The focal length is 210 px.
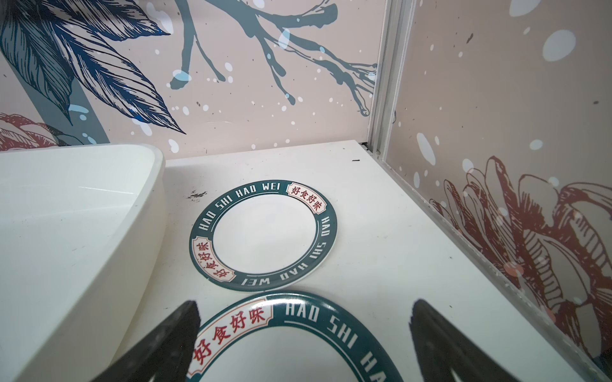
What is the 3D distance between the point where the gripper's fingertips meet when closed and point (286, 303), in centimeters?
11.4

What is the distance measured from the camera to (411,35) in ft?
1.250

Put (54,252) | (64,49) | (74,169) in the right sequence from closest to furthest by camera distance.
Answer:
(54,252) < (74,169) < (64,49)

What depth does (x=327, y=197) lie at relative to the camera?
1.123 feet

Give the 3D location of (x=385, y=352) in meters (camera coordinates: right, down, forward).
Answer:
(0.061, 0.117, 0.163)

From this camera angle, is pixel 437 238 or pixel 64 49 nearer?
pixel 437 238

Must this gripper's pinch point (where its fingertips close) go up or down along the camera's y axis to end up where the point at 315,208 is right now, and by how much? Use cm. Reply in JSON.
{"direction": "up", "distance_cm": 2.3}

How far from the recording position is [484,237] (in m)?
0.296

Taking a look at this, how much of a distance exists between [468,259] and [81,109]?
649 mm

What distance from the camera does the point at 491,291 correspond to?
0.705 feet

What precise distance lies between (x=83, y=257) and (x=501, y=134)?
50.7 centimetres

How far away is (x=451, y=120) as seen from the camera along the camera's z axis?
1.049 feet

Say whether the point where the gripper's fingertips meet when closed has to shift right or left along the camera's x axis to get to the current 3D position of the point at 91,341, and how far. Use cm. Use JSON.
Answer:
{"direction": "left", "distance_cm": 13.4}

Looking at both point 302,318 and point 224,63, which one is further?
point 224,63

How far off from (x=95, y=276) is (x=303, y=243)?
0.185 meters

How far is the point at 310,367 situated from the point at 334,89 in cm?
44.5

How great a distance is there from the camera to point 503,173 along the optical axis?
0.846ft

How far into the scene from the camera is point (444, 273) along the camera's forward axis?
0.232 meters

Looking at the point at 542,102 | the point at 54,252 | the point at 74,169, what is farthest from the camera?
the point at 74,169

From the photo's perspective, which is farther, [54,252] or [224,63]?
[224,63]

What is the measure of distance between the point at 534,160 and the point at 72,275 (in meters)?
0.503

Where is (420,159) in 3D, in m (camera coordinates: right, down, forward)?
(0.216, -0.049, 0.400)

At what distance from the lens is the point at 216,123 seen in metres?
0.452

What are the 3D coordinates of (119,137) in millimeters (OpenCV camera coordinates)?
(-368, -93, 427)

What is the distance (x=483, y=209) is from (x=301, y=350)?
11.27 inches

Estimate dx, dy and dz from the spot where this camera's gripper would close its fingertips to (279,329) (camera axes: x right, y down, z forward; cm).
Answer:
(-2.1, 6.5, 9.2)

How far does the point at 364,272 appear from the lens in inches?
9.28
